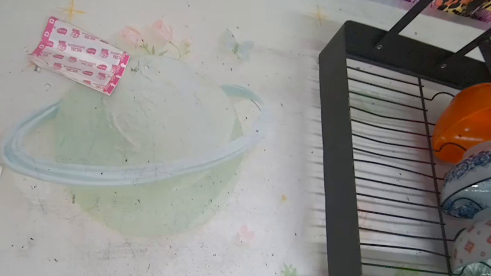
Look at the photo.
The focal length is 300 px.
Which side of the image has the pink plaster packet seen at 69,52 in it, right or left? left
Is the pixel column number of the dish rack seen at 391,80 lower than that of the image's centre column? no
